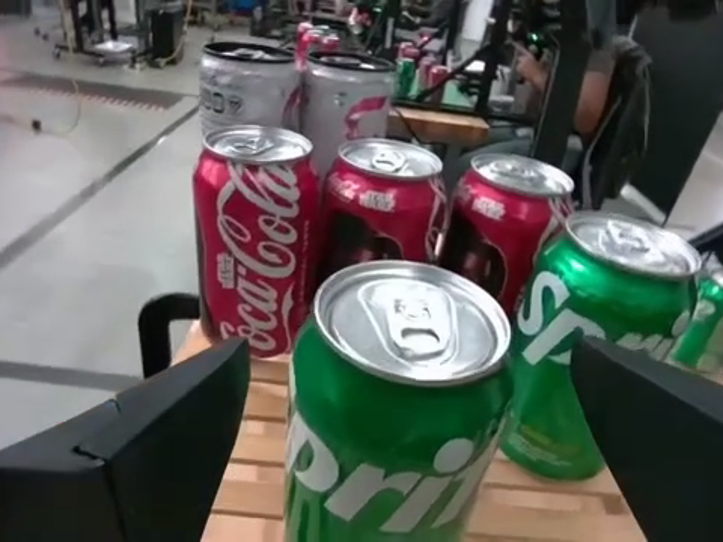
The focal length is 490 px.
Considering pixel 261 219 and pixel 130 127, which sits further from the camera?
pixel 130 127

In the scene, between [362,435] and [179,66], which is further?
[179,66]

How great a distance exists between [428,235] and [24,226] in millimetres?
2594

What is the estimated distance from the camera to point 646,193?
11.807 ft

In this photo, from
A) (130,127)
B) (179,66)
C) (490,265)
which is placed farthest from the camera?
(179,66)

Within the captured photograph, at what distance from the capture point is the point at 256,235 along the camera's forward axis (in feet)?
0.79

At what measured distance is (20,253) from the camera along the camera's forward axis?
2.10 m

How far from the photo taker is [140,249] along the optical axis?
7.347ft

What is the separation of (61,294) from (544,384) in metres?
2.09

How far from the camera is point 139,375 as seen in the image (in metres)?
1.59

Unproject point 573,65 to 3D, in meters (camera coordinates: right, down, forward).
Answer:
(0.251, -0.244, 0.572)

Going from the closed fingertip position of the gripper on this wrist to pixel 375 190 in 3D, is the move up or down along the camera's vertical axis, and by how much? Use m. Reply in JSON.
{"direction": "up", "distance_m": 0.059}

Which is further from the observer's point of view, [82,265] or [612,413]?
[82,265]

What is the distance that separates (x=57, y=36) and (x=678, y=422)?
649.2 cm

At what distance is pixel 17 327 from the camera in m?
1.71

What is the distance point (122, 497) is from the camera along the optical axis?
2.44 inches

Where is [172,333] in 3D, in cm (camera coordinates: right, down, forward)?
(-21.7, 7.2, 56.3)

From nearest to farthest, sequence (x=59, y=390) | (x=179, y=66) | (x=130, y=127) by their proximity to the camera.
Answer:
(x=59, y=390), (x=130, y=127), (x=179, y=66)

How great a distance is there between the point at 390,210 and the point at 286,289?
73 mm

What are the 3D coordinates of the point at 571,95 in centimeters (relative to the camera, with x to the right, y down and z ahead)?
(25.6, -21.4, 58.8)

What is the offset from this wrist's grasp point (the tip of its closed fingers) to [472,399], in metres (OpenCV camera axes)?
(0.016, 0.013, 0.015)

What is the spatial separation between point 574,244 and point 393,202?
8.5 centimetres

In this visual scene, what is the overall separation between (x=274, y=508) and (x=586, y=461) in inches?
5.84

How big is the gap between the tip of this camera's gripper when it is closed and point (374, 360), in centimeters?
1.7

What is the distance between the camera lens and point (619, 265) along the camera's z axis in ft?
0.59

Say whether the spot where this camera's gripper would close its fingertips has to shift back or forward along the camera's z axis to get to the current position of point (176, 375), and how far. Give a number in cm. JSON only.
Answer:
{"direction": "back", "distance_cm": 2.5}

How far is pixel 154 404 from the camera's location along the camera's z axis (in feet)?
0.24
